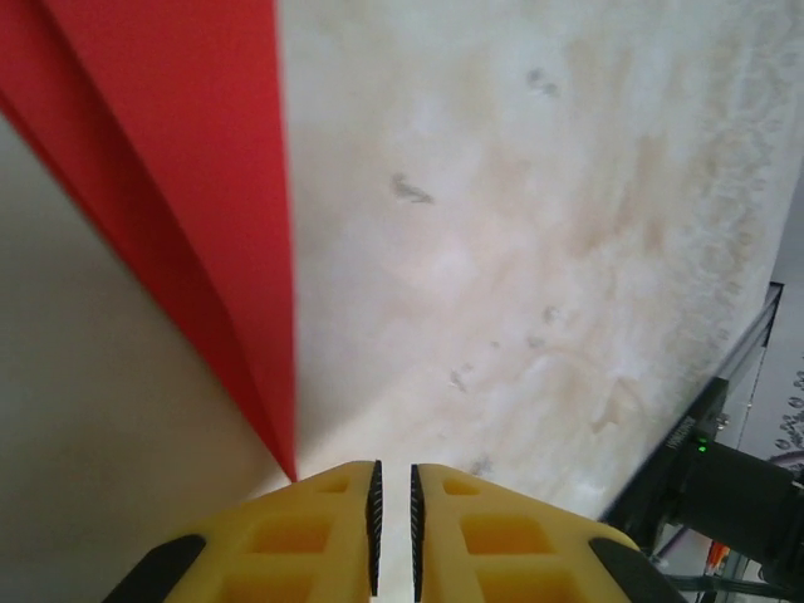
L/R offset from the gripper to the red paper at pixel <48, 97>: 1.6 inches to the left
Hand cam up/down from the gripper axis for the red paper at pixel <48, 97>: up
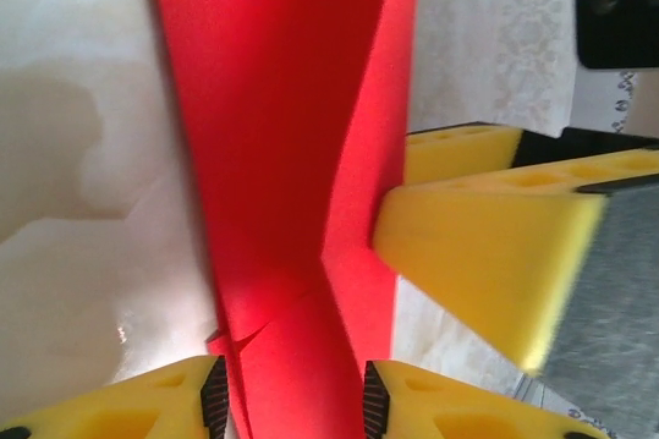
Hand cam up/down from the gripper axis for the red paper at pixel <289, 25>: up
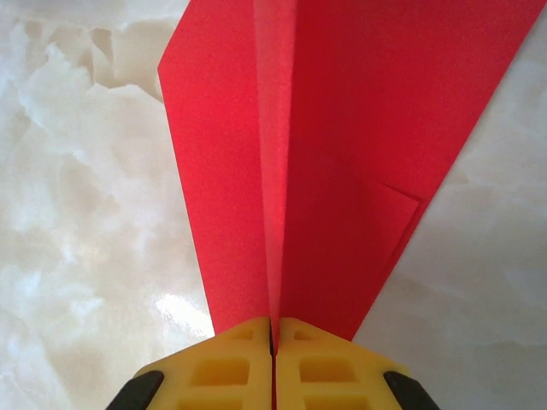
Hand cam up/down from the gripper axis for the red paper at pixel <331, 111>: up
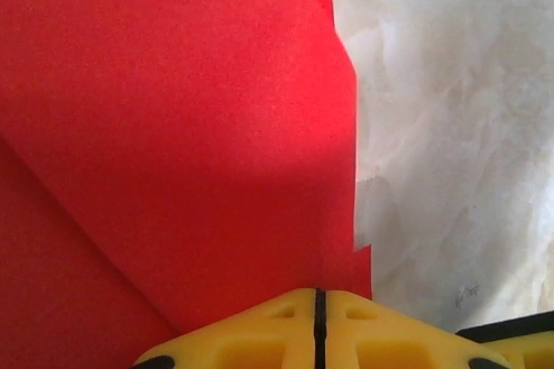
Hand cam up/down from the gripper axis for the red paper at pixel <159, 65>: up
